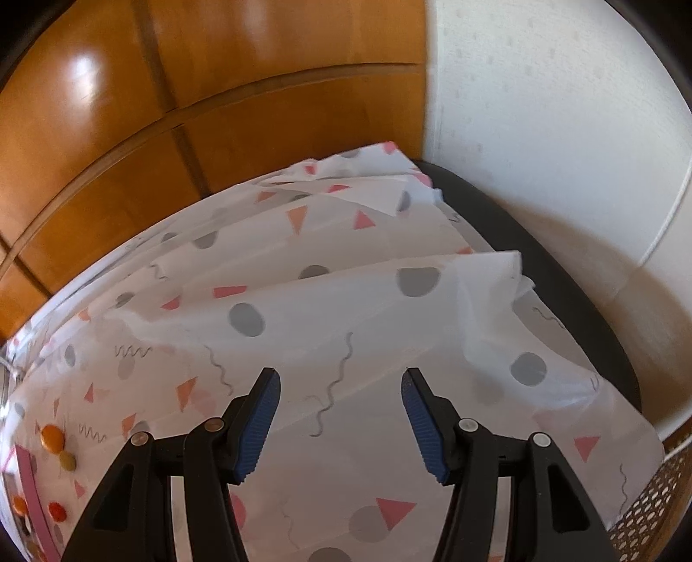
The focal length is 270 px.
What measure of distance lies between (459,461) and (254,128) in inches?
15.76

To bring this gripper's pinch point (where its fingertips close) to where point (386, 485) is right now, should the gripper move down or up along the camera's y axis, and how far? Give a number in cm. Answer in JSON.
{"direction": "down", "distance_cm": 9.3}

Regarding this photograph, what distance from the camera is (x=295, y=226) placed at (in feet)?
0.924

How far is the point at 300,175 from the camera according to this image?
32.5 centimetres

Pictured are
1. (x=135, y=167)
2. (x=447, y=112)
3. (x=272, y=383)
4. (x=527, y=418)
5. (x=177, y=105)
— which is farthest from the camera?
(x=447, y=112)

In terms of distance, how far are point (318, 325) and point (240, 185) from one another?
26.6 centimetres

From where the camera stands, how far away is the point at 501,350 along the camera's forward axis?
167 mm

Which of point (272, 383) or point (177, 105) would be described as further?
point (177, 105)

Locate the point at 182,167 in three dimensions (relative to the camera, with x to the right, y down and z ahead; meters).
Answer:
(-0.220, -0.187, 0.290)

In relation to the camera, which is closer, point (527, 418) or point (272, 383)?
point (272, 383)

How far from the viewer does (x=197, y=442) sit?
0.063 metres

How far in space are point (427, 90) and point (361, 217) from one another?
0.308 metres

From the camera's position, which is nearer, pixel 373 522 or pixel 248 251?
pixel 373 522

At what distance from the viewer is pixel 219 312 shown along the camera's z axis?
210 millimetres

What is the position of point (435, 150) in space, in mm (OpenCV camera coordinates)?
(180, -284, 421)

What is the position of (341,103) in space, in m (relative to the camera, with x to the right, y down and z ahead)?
(0.002, -0.294, 0.316)

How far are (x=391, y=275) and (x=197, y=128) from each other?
317 mm

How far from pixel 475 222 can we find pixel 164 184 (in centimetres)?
42.9

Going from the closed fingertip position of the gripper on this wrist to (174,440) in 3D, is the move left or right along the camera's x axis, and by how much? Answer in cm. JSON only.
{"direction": "left", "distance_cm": 5.6}

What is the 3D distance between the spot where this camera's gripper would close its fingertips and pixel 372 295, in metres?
0.077

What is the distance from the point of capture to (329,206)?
0.286 m

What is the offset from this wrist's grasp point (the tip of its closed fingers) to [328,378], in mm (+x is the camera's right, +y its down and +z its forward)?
(-11, 23, 71)

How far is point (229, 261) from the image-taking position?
270 mm

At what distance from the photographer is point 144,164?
0.254 m

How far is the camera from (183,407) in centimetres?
19.5

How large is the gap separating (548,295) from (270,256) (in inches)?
12.27

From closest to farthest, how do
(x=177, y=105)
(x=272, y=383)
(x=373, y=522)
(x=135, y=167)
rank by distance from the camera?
(x=272, y=383) → (x=373, y=522) → (x=177, y=105) → (x=135, y=167)
